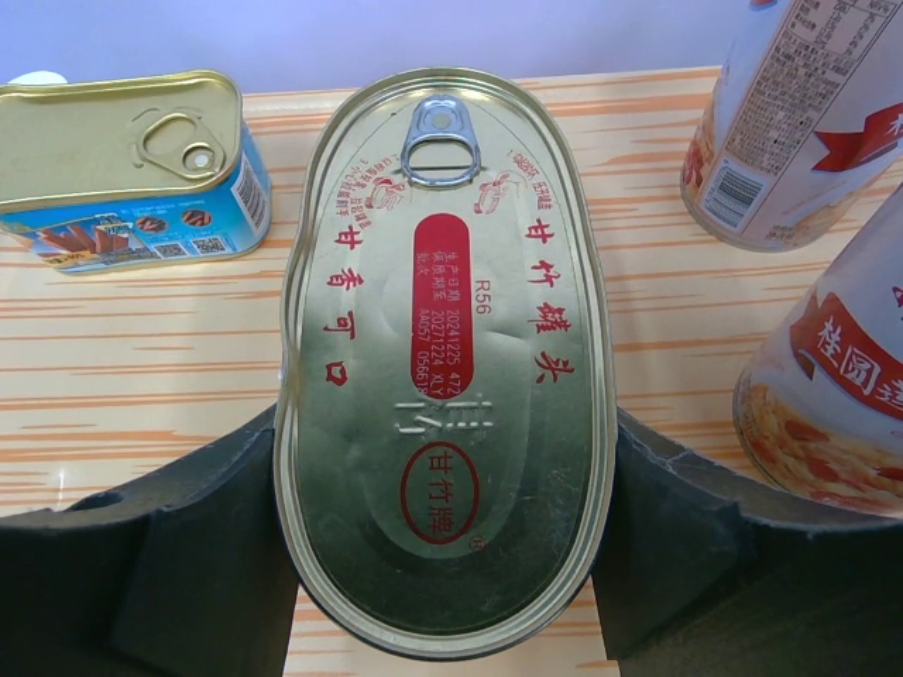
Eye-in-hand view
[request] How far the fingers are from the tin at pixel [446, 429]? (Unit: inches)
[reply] 2 in
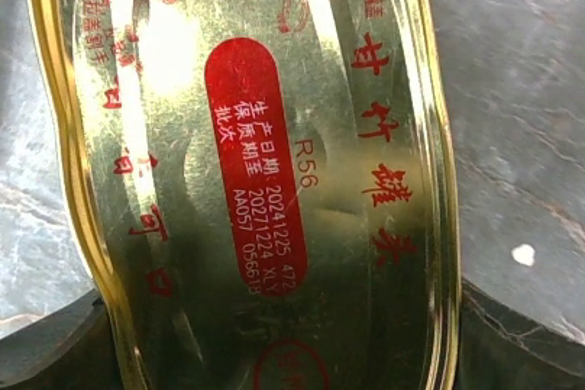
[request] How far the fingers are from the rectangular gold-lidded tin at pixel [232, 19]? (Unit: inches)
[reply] 3 in
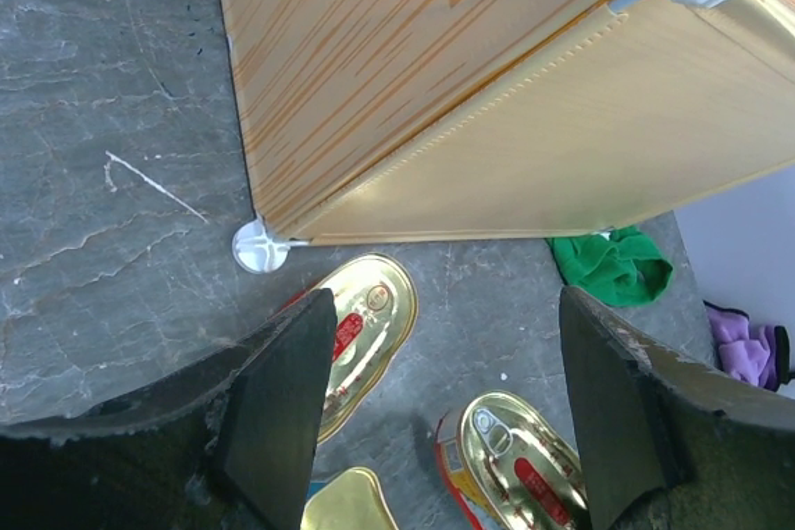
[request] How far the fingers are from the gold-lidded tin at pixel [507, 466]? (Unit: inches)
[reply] 9 in
